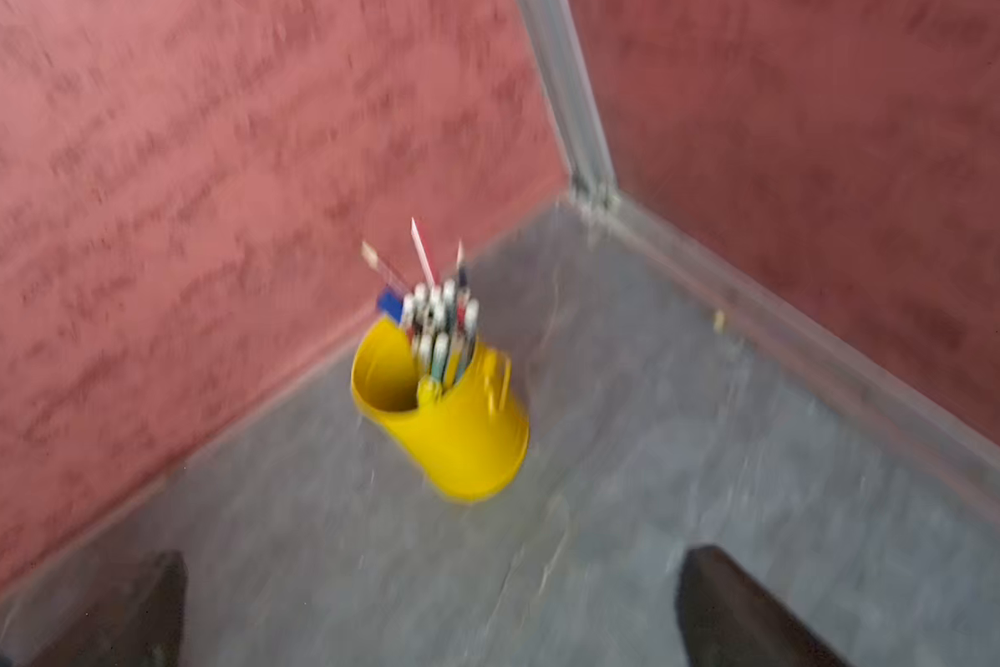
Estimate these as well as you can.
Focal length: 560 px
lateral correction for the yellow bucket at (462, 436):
right: 2.5 cm
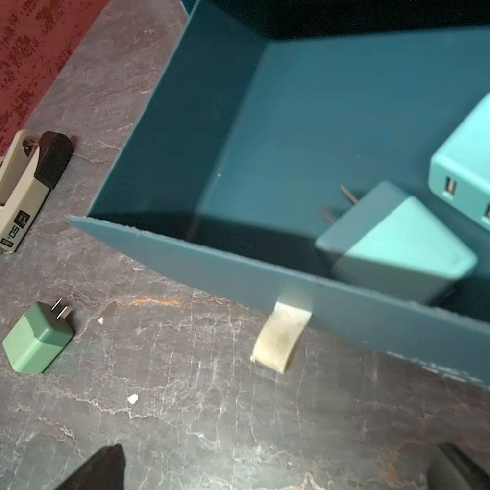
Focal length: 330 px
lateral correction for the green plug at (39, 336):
left: 19.7 cm
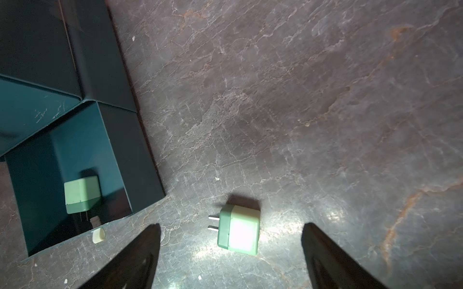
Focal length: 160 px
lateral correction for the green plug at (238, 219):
right: 1.0 cm
